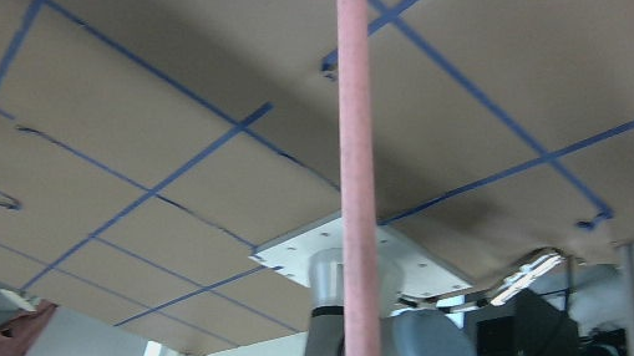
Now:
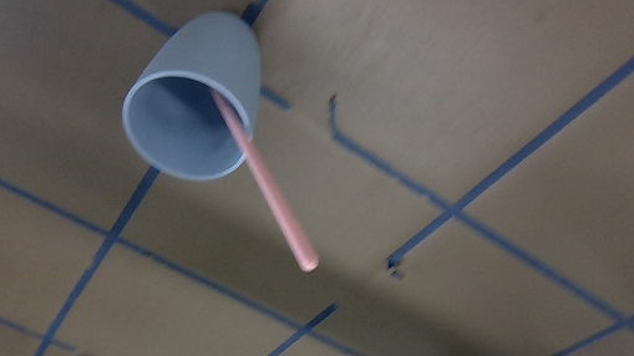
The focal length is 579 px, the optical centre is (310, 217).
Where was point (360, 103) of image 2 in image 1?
out of view
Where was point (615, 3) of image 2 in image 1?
out of view
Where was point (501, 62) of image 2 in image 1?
out of view
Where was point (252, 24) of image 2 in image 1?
out of view
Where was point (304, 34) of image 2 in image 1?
out of view
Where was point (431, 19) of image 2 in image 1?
out of view
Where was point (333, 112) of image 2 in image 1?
out of view
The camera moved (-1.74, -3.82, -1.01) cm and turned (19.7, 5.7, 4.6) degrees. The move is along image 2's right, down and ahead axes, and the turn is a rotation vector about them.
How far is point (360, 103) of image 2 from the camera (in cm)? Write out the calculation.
Same point in image 1: out of view, so can't triangulate
Depth ~ 44.8 cm
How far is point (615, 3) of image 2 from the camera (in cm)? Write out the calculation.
Same point in image 1: out of view, so can't triangulate
Depth ~ 37.6 cm
